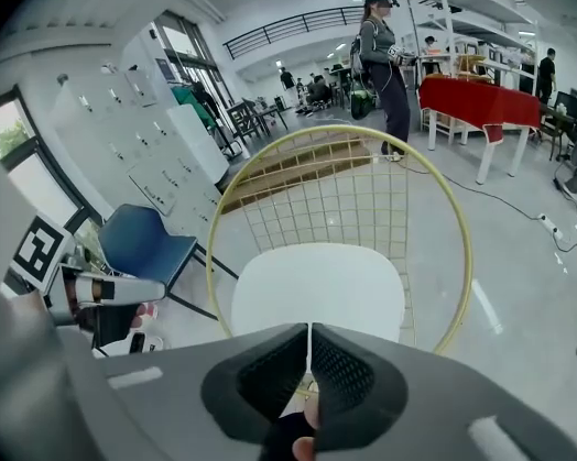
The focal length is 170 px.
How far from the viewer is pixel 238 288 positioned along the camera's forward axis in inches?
16.40

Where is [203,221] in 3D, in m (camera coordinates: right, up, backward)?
(-0.855, 0.097, -1.619)

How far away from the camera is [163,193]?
1237 millimetres

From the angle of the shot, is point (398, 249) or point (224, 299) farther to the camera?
point (224, 299)

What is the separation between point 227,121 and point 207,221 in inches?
99.33

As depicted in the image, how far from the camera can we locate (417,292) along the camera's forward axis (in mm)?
616

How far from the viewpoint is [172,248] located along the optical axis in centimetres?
93.4

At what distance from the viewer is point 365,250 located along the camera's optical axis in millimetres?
362

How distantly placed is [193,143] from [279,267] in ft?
6.486

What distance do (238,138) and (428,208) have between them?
3.601 m

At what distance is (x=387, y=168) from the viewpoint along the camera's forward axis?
4.471ft

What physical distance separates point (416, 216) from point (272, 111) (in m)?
2.806

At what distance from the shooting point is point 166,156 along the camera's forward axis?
4.381 feet

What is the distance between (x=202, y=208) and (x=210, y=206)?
0.148 m

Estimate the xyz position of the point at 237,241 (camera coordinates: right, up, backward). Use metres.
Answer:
(-0.451, -0.093, -1.457)

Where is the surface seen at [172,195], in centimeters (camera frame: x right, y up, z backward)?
(-100.5, 31.5, -132.3)

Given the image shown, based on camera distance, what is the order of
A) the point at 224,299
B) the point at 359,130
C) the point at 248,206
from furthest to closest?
the point at 248,206, the point at 224,299, the point at 359,130

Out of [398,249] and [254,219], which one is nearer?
[398,249]

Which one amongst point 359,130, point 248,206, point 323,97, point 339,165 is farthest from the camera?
point 323,97

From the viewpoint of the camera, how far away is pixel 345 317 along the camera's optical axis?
0.963 feet

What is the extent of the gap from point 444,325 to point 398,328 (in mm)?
564

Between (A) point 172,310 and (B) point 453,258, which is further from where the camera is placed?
(A) point 172,310

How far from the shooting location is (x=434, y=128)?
117.2cm
